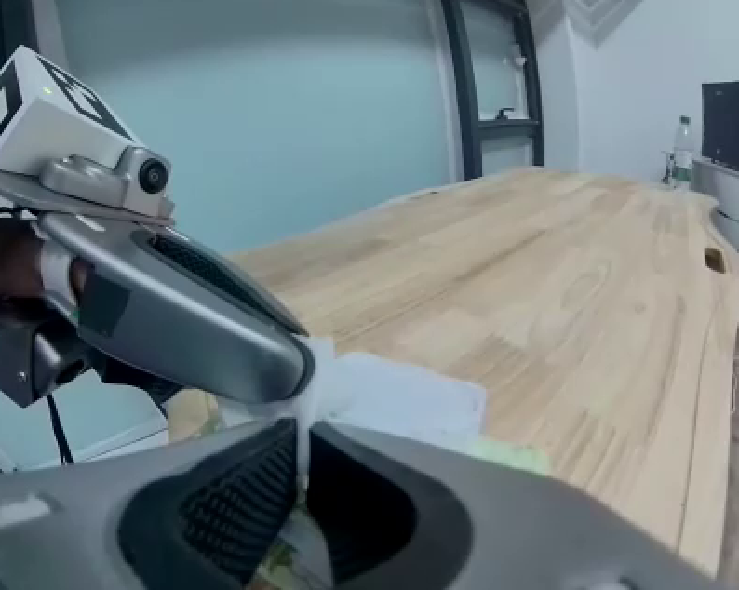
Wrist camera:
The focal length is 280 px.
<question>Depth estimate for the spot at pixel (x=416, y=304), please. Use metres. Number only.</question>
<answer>0.321</answer>
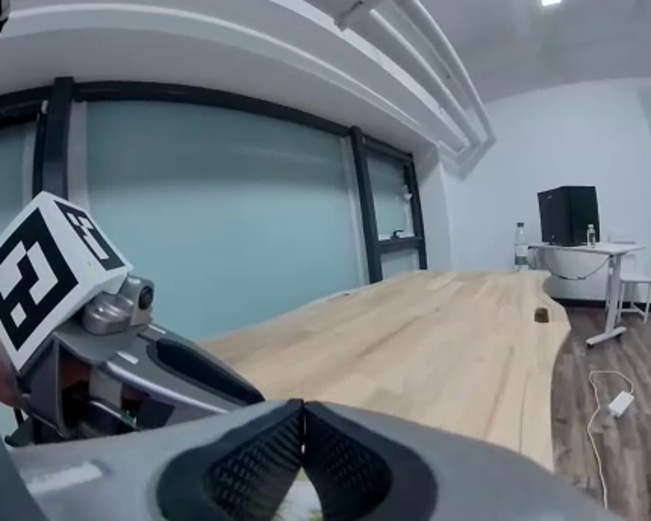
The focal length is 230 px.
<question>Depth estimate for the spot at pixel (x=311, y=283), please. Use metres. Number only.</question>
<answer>1.385</answer>
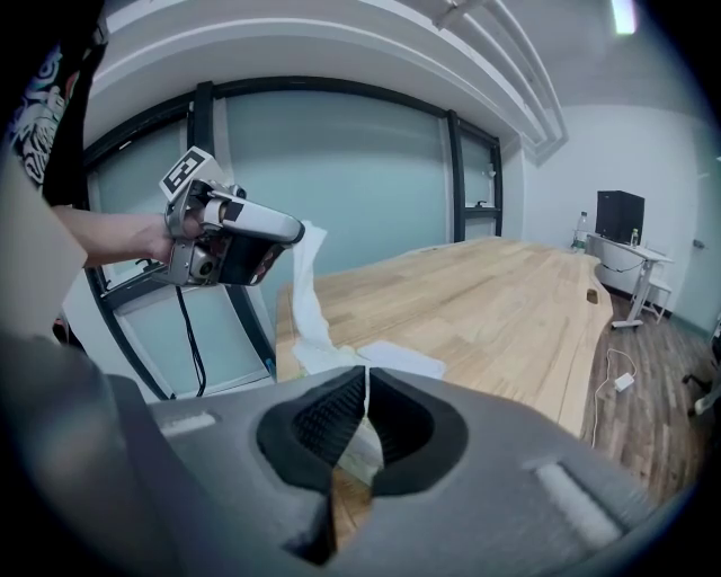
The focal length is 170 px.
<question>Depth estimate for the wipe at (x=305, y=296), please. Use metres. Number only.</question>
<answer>0.181</answer>
